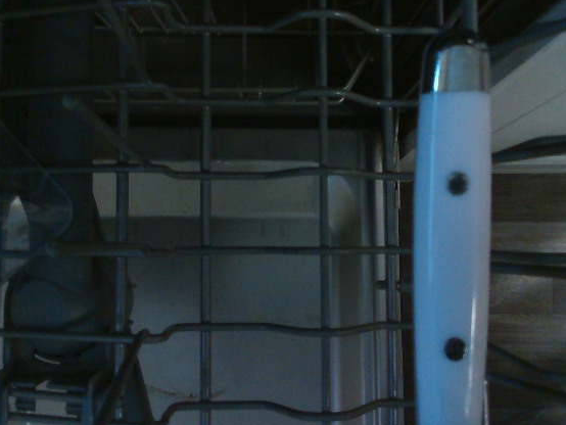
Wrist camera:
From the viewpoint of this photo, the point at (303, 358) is 58 cm away.
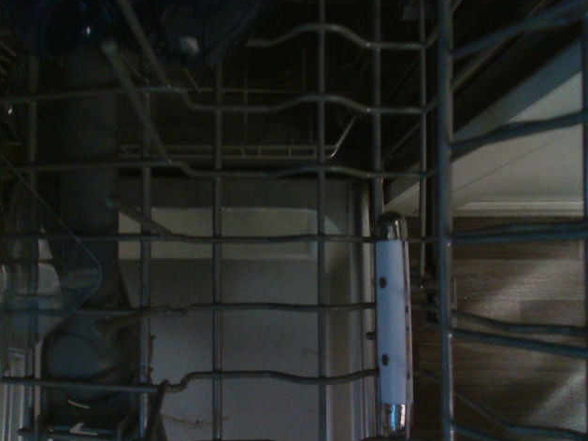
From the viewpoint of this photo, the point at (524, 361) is 85 cm away.
